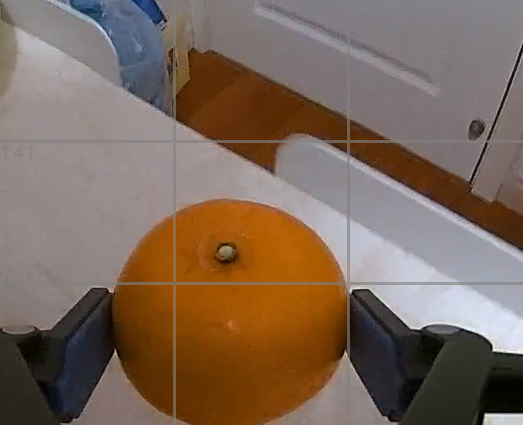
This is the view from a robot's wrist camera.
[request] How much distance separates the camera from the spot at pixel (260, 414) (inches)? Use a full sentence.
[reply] The camera's distance to the spot at pixel (260, 414) comes out to 4.8 inches.
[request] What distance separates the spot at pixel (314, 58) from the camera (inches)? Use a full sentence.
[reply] The camera sees the spot at pixel (314, 58) at a depth of 53.7 inches.
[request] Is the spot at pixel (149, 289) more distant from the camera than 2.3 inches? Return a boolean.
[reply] True
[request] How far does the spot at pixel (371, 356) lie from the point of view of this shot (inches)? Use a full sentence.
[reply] The spot at pixel (371, 356) lies at roughly 4.4 inches from the camera.
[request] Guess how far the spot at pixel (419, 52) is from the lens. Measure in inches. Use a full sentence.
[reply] The camera's distance to the spot at pixel (419, 52) comes out to 46.4 inches.
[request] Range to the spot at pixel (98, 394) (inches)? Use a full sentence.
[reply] In camera coordinates, the spot at pixel (98, 394) has a depth of 8.1 inches.
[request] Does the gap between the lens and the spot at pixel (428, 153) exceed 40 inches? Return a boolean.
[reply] True
